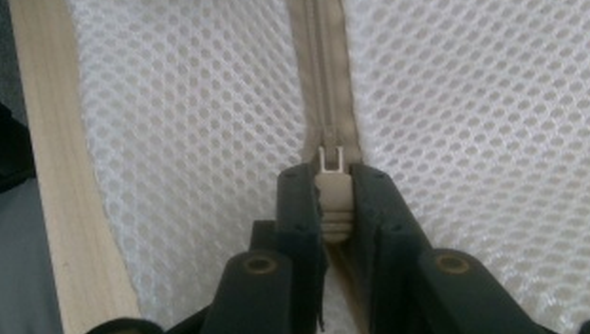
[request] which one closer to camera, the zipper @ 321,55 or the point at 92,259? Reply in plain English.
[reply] That's the zipper @ 321,55.
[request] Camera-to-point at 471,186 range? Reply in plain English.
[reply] Somewhere near 11.7 centimetres.
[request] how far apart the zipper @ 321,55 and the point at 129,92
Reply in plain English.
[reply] They're about 6.3 centimetres apart.
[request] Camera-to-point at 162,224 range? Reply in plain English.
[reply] The camera is 12.2 centimetres from the point at 162,224.
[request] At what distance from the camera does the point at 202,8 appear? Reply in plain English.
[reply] I'd estimate 13.4 centimetres.
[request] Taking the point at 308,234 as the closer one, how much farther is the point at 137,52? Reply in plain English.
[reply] Approximately 6.0 centimetres.
